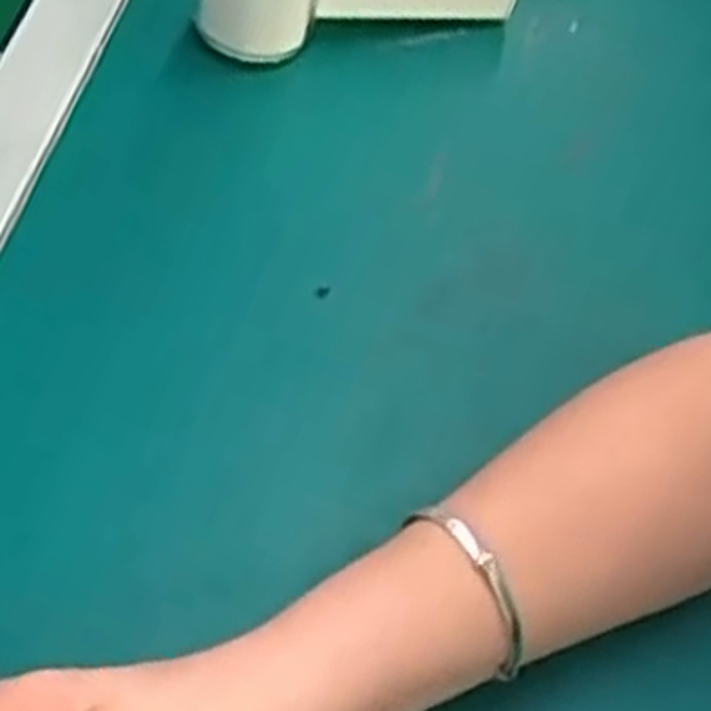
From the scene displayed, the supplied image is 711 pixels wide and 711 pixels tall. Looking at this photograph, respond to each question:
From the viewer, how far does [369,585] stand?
1.248 ft

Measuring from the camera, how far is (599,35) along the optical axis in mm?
639

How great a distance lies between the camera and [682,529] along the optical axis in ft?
1.366

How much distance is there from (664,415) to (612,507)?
0.112 ft

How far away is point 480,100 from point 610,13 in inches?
3.18

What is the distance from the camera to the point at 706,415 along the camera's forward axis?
0.409 meters

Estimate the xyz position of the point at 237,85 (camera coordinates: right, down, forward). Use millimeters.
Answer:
(-54, -122, 597)

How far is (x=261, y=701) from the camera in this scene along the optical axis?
0.344 m

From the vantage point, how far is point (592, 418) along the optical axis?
1.351ft

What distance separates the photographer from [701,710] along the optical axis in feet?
1.373

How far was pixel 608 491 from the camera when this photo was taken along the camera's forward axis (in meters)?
0.408

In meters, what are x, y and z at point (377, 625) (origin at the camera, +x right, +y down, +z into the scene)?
(0.006, 0.081, 0.373)

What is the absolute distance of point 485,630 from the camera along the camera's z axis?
15.14 inches

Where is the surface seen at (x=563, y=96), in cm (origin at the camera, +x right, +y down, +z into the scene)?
(10.0, -12.3, 63.2)
